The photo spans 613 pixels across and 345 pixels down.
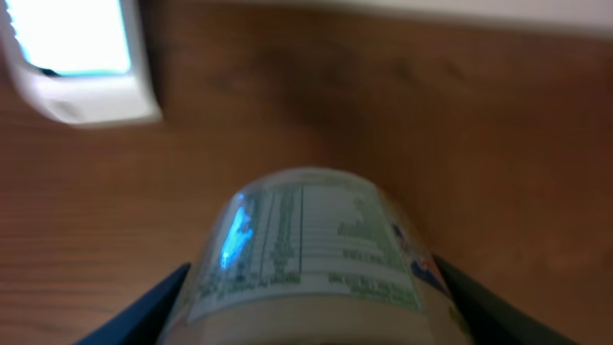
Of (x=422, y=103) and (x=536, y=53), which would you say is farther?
(x=536, y=53)

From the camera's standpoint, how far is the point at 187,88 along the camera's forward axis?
1.093 ft

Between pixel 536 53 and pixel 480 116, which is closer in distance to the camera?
pixel 480 116

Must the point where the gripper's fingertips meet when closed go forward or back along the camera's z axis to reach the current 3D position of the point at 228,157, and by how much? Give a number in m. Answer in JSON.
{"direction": "forward", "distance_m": 0.240}

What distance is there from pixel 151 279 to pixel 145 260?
2.0cm

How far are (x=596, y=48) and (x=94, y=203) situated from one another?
712mm

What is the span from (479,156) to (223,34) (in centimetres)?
35.3

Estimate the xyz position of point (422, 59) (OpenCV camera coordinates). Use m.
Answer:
(0.155, -0.145, 0.403)

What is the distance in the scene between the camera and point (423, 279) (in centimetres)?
7.6

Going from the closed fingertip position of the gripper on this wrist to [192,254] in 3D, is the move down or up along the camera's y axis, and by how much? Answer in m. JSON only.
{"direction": "down", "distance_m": 0.050}

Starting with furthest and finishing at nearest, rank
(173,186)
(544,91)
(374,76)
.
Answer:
1. (544,91)
2. (374,76)
3. (173,186)

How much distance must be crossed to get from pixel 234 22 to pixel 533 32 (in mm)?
428

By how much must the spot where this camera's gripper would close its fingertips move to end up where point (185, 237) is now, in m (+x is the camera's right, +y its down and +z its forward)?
(-0.121, 0.033, 0.222)

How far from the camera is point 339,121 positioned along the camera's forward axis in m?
0.368

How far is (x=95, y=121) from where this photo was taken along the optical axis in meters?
0.305

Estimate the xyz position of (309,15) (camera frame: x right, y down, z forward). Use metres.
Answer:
(0.007, -0.188, 0.374)

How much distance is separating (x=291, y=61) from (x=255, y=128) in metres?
0.092

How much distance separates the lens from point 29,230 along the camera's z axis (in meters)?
0.288

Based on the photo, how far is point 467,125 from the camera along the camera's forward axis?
16.06 inches

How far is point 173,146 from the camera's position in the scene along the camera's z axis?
1.062 feet

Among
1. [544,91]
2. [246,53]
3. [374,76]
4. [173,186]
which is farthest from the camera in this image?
[544,91]

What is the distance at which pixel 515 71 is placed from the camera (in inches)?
17.14

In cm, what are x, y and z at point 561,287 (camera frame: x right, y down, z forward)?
(34.6, 15.6, 41.2)

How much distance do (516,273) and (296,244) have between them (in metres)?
0.448

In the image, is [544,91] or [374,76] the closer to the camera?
[374,76]

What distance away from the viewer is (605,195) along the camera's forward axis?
0.447 metres

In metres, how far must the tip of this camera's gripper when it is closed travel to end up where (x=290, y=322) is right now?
0.042
